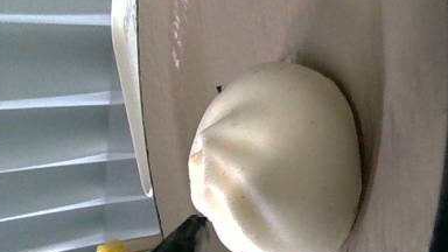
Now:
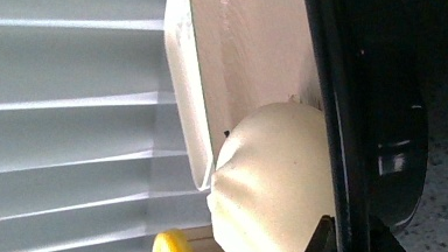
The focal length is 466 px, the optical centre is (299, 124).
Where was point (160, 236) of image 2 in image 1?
[100, 249]
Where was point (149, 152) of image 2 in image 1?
[104, 155]
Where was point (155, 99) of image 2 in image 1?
[108, 99]
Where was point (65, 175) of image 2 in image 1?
[12, 182]
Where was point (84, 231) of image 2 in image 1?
[36, 241]
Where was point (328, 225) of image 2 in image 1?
on the gripper
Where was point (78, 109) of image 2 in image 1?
[23, 110]
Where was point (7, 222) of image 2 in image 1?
out of view
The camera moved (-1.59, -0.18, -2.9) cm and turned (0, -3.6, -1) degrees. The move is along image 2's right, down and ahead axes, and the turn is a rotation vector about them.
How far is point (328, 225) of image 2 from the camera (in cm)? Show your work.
Same point in image 1: it moves with the camera, so can't triangulate
Estimated depth ≈ 9.2 cm
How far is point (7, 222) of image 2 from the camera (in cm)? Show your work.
Same point in image 1: out of view, so can't triangulate
Estimated depth ≈ 90.1 cm
